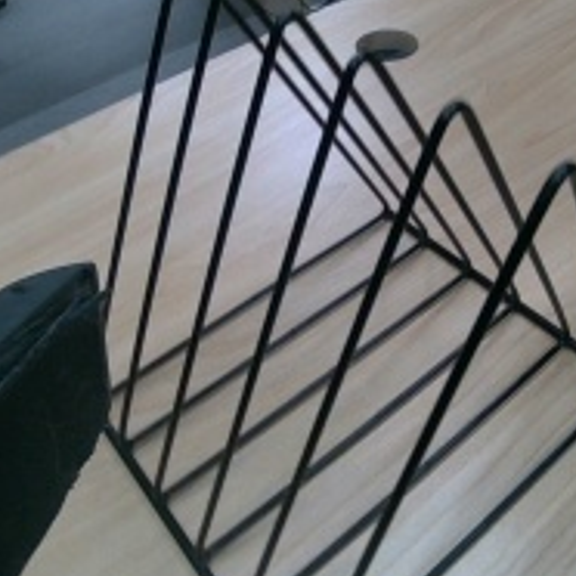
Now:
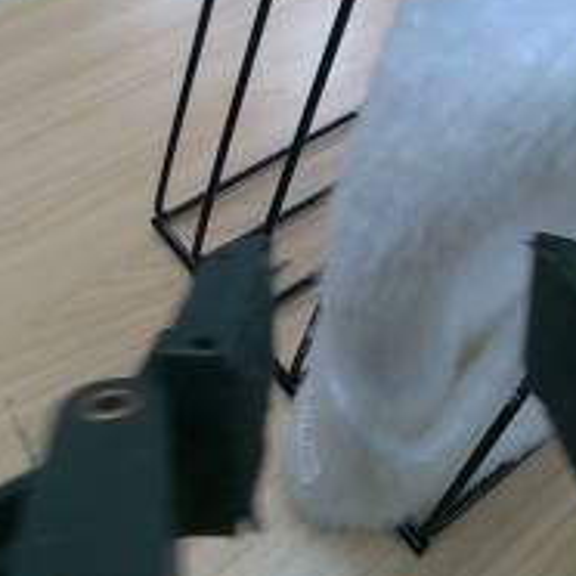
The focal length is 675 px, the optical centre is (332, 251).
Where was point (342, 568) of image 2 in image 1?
out of view
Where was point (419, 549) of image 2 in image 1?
out of view
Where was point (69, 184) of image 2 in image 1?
hidden
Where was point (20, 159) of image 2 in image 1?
out of view
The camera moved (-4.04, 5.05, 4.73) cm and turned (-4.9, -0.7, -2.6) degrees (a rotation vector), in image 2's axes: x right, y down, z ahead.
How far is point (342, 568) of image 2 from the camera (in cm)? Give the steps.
In image 1: out of view, so can't triangulate
Depth by eye ≈ 19.0 cm
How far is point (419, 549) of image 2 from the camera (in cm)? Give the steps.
In image 1: out of view, so can't triangulate
Depth by eye ≈ 19.0 cm
